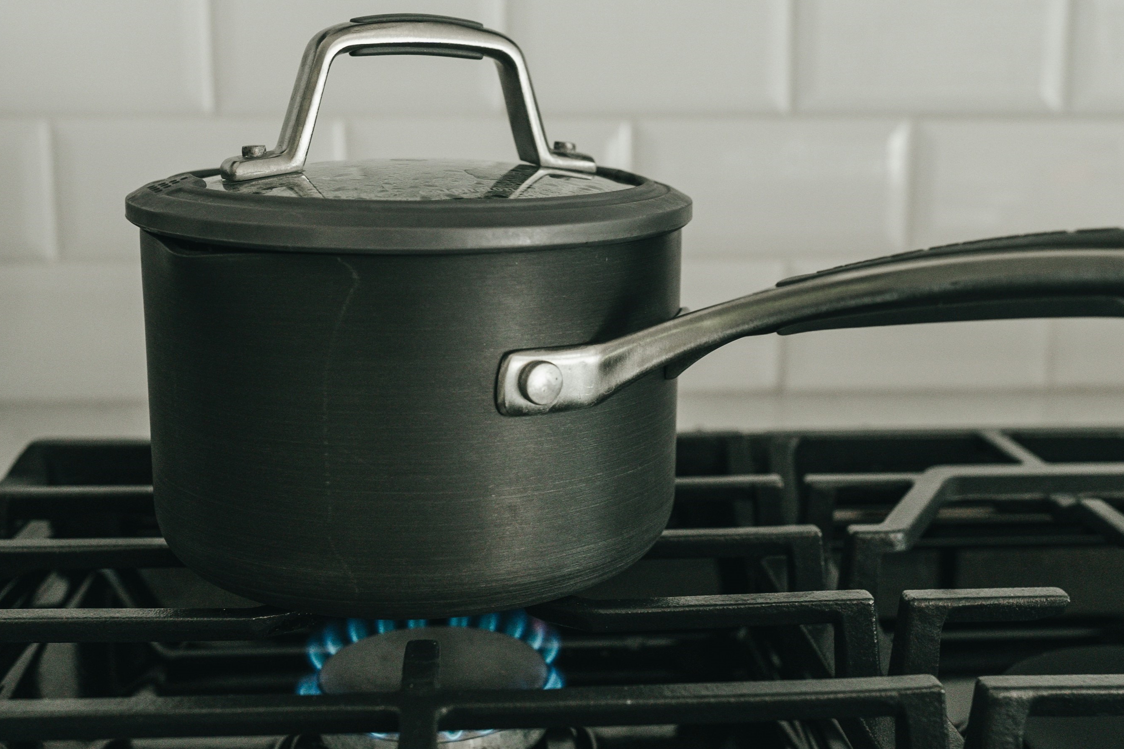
Q1. Estimate the real-world distance between the black saucepan body at 398,423 and the burner cap at 453,676. Roughly is fine.
A1. 108 mm.

Q2. I'd like the distance from the camera to the black cast iron grate bar at 285,719. Roughly is fine.
A2. 523 mm.

Q3. Determine whether the burner cap at 453,676 is positioned at a distance of less than 200 mm from the camera. True or false?
A3. False.

